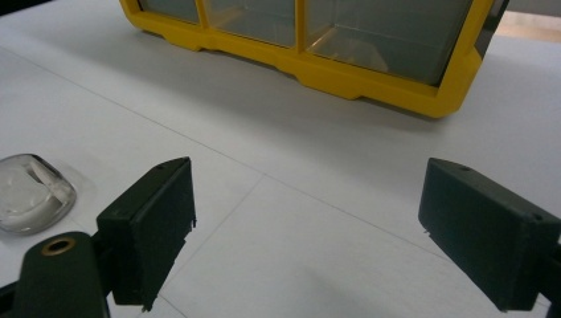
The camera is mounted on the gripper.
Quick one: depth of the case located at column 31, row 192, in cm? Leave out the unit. 17.6
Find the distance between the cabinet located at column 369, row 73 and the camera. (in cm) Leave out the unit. 22.7
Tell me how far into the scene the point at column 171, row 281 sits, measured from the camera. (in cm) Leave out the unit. 15.1
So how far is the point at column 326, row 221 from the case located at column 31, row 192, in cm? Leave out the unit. 18.1
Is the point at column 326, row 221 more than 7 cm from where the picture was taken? yep
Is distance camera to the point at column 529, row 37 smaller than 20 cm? nope
